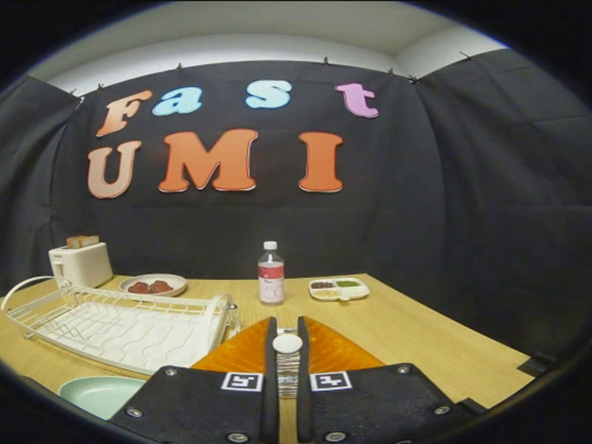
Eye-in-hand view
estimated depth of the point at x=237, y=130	29 inches.
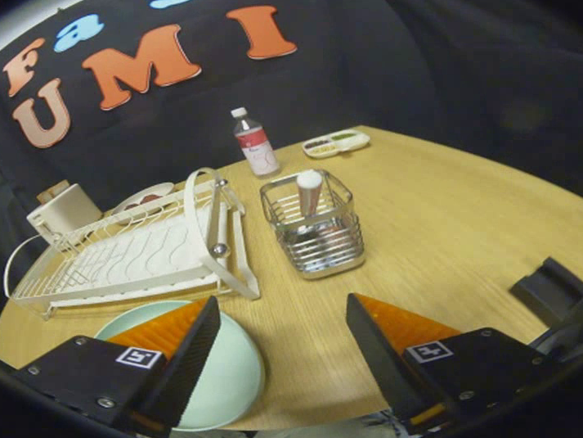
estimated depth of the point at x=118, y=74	21 inches.
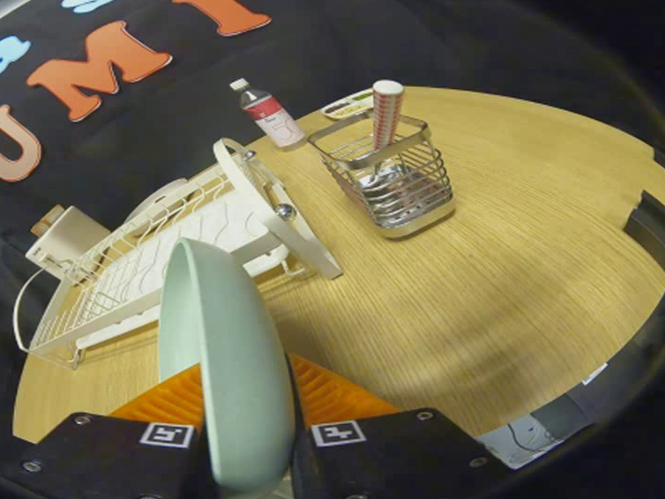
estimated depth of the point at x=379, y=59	26 inches.
